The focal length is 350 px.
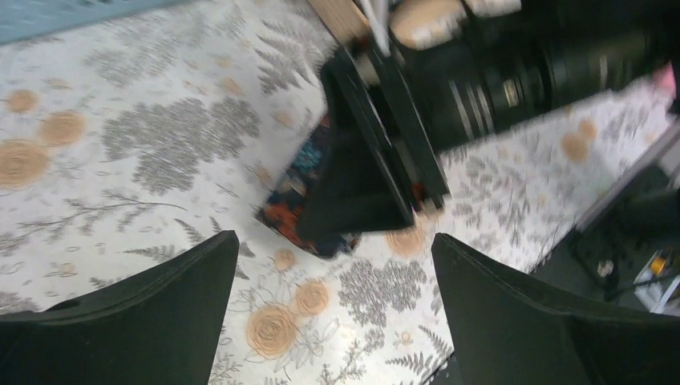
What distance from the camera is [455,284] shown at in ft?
0.40

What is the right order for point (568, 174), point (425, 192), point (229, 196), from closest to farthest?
point (425, 192) → point (229, 196) → point (568, 174)

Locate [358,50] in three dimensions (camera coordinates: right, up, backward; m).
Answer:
(0.007, 0.067, -0.157)

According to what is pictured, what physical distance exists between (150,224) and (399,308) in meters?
0.22

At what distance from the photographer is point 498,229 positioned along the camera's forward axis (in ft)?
1.17

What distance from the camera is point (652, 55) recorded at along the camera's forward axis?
144 millimetres

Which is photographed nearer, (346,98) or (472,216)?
(346,98)

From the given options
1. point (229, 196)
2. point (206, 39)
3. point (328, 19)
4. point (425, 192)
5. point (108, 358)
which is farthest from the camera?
point (328, 19)

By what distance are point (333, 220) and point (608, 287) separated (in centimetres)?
33.6

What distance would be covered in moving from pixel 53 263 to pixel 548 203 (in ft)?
1.53

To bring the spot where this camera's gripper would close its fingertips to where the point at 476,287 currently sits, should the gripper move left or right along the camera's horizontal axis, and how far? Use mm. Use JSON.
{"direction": "right", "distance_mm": 42}

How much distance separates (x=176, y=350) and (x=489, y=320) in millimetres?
86

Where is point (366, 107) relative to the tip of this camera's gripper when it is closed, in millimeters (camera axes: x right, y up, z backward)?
(14, 60, -12)

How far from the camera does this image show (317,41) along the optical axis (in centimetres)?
37.1

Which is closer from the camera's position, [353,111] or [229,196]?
[353,111]

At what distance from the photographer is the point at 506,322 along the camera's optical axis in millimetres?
85

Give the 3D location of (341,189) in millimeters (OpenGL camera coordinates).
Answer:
(0, 4, -203)

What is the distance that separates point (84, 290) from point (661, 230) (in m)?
0.54

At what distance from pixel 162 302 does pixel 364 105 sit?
0.381ft

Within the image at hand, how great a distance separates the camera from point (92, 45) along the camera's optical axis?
308 millimetres

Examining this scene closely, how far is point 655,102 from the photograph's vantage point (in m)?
0.49

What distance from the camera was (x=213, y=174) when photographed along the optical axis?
301 millimetres

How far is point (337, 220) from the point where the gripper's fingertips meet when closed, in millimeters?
64

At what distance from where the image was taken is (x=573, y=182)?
0.40 meters

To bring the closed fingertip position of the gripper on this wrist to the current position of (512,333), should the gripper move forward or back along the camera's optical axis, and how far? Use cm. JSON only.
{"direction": "back", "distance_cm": 6.7}

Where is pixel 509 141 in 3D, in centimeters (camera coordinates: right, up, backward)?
(19.4, 6.3, -39.7)

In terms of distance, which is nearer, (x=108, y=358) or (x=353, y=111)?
(x=108, y=358)
